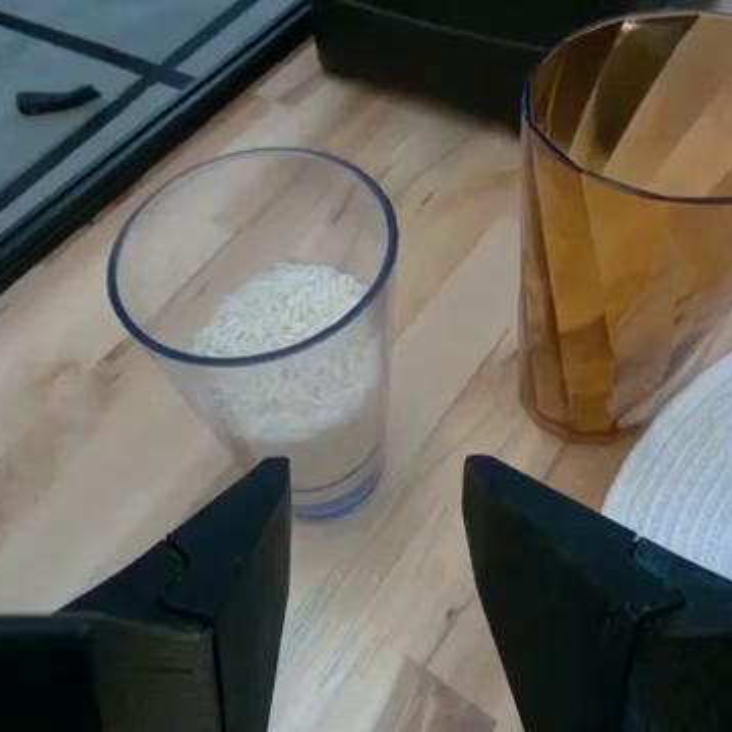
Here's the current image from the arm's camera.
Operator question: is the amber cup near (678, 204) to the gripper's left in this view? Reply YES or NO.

NO

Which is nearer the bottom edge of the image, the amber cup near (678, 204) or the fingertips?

The fingertips

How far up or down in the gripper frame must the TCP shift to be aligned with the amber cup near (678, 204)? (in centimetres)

Up: 3.8 cm

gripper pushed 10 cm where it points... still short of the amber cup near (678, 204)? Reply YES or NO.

NO

